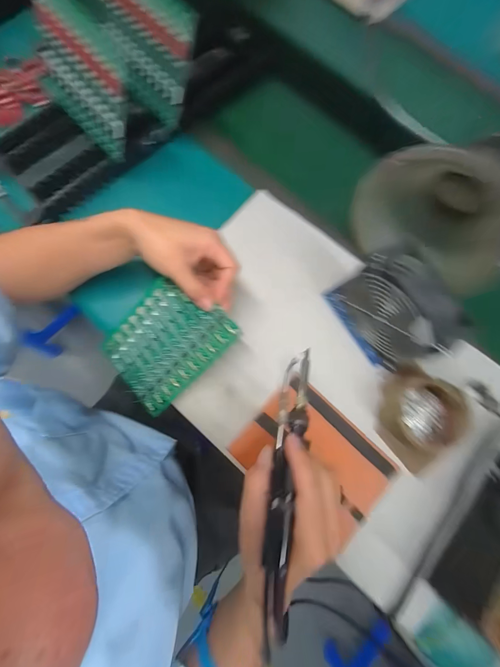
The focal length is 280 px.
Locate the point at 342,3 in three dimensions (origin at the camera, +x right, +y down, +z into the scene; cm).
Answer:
(17.2, -61.6, 51.5)

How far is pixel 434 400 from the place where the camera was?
1.161ft

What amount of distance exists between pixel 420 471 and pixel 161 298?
38.6 centimetres

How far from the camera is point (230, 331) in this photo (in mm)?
315

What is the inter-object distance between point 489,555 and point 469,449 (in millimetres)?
111

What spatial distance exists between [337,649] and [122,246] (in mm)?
1285

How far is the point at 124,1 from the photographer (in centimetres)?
35.1

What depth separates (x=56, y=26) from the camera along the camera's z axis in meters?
0.345

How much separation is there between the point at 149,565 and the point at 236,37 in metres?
0.750

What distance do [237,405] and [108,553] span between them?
0.611ft

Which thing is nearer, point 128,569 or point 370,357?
point 128,569

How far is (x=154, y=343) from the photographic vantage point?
13.72 inches

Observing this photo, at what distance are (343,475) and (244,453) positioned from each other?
127 mm

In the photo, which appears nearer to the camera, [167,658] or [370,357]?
[167,658]

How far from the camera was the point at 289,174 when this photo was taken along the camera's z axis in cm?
53.9

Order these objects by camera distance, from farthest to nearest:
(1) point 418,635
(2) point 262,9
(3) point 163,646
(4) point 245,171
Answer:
1. (2) point 262,9
2. (4) point 245,171
3. (1) point 418,635
4. (3) point 163,646

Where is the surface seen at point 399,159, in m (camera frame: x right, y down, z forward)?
(0.152, -0.177, 0.280)

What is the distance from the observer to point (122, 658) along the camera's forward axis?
0.644 ft

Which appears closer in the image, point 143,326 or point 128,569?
point 128,569

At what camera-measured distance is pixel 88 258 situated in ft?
1.094

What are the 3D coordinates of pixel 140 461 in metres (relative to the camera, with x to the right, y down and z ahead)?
(-0.149, 0.174, 0.376)

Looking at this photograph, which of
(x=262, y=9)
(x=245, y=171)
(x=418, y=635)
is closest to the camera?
(x=418, y=635)

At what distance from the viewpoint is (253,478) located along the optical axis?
0.820 feet
